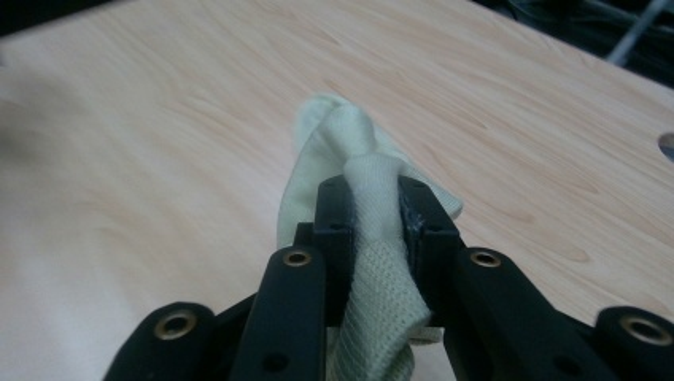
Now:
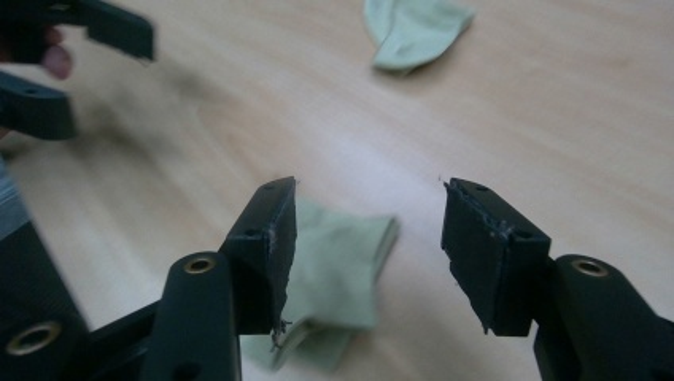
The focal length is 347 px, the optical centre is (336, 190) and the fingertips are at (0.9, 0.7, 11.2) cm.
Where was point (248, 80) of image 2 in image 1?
[161, 196]
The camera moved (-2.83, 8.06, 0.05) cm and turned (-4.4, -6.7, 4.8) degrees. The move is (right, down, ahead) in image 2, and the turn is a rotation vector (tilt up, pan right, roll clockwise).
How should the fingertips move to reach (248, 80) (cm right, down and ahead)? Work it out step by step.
In image 1: (161, 196)
Lens distortion: small
Without the rotation = (161, 196) rotated by (4.4, 6.7, -4.8) degrees = (209, 182)
Parallax in y = 182 − 80 = 102 px
Pixels from centre = 182 − 190 = -8 px
Depth = (focal length × move down − pixels from centre × move ahead) ÷ parallax = (347 × 8.06 − (-8) × 0.05) ÷ 102 = (2796.82 − (-0.4)) ÷ 102 = 2797.22 ÷ 102 = 27.4 cm
Right of the camera = (x − centre x) × depth ÷ focal length = (248 − 336) × 27.4 ÷ 347 = -6.9 cm
Down from the camera = (y − centre y) × depth ÷ focal length = (80 − 190) × 27.4 ÷ 347 = -8.7 cm
Offset = (right, down, depth) − fingertips = (-6.9, -8.7, 27.4) − (0.9, 0.7, 11.2) = (-7.8, -9.4, 16.2) cm
Between the fingers? no
